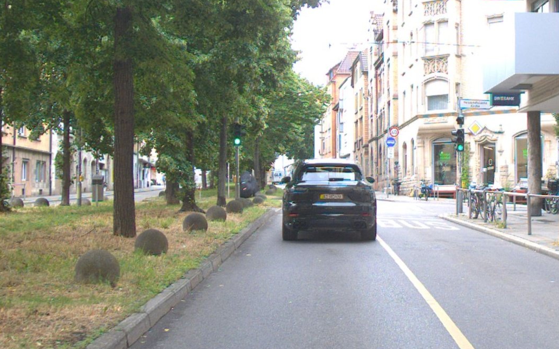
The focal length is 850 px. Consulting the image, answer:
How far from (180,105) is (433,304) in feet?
29.2

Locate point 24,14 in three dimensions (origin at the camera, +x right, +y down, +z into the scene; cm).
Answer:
(-463, -279, 1598)

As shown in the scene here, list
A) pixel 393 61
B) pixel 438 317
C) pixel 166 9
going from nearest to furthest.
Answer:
pixel 438 317, pixel 166 9, pixel 393 61

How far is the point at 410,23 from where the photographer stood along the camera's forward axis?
56.0 meters

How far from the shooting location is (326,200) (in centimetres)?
1674

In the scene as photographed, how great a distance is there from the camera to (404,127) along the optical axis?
5896 cm

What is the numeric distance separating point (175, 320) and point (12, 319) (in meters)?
1.68

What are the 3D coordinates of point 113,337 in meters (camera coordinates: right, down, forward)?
(-1.30, 1.23, 6.94)

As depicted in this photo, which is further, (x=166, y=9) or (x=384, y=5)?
(x=384, y=5)

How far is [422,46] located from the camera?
52.5 metres

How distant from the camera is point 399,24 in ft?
202

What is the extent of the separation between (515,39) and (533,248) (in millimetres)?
7837

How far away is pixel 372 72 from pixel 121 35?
64.3 meters

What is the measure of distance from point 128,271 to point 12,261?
171 cm

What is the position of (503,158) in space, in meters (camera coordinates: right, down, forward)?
(13.25, -0.89, 49.59)

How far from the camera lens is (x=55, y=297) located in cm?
885

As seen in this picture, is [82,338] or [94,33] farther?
[94,33]

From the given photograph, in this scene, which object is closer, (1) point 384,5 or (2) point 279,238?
(2) point 279,238

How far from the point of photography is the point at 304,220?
1690 centimetres

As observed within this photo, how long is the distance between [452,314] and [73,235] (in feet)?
27.4

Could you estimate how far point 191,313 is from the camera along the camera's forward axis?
890 cm

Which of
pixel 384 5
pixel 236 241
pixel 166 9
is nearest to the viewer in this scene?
pixel 166 9

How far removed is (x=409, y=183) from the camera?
5671 centimetres
